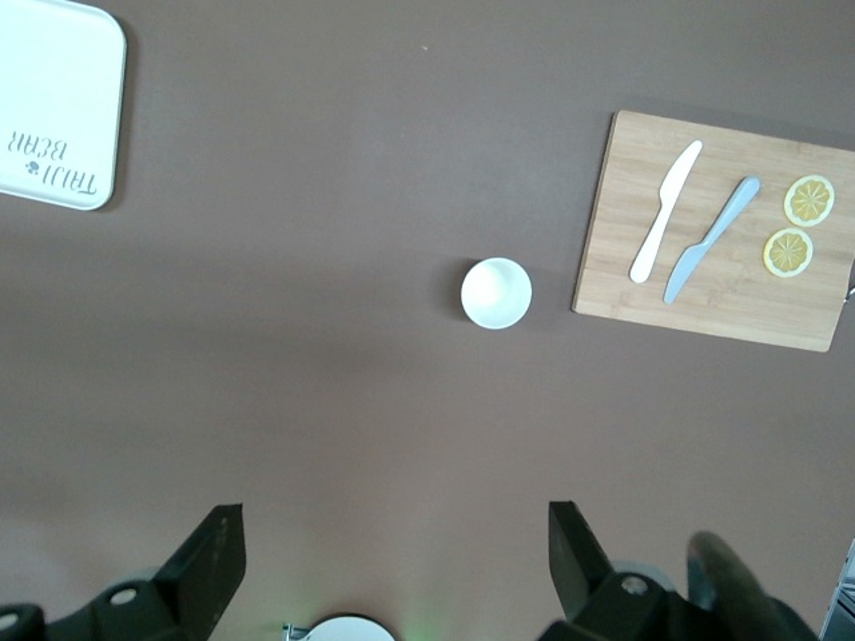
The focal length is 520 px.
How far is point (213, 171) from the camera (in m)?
0.605
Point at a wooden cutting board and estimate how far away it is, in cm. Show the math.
Pixel: (731, 297)
Edges: (704, 332), (740, 132)
Span in pixels = √((740 - 704)² + (332 - 132)²) = 203 px
True span ≈ 23.8 cm
Distance = focal length · true span / span in pixels = 520 · 23.8 / 203 = 61.0 cm
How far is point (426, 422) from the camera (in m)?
0.671
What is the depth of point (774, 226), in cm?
61.4
